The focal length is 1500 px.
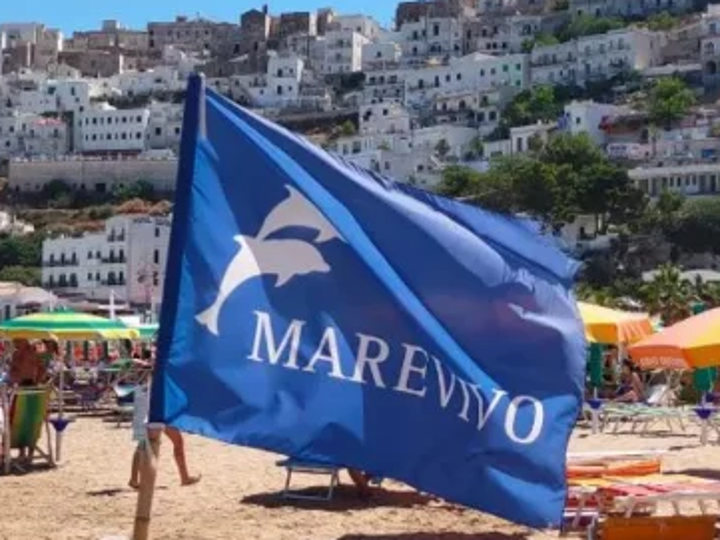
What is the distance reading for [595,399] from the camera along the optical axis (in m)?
25.0

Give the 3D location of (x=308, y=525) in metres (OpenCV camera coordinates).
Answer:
(-0.40, 1.93, 11.49)

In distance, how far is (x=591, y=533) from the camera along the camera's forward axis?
7.95 metres

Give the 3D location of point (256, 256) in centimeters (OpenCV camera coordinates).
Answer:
(-34, -5, 495)

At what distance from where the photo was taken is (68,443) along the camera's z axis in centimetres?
1909

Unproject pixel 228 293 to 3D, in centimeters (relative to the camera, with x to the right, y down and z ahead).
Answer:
(-43, 8, 485)

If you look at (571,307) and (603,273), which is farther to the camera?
(603,273)

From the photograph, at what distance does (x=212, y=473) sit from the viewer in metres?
15.0

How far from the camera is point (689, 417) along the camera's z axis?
21.8 meters

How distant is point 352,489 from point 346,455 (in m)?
8.51

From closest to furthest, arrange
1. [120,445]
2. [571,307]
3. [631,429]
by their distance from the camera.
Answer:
[571,307]
[120,445]
[631,429]

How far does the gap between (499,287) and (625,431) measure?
1764 centimetres

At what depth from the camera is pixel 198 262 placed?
487cm

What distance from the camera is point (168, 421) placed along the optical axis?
467 centimetres

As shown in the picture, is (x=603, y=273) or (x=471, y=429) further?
(x=603, y=273)

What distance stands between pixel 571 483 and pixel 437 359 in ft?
18.9

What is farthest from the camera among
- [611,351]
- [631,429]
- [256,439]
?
[611,351]

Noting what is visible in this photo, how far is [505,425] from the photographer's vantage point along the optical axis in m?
5.29

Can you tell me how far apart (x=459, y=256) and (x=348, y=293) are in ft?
1.78

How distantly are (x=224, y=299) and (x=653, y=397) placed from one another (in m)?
20.7

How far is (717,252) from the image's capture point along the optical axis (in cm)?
7854

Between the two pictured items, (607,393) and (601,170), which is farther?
(601,170)

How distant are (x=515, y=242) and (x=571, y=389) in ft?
1.95
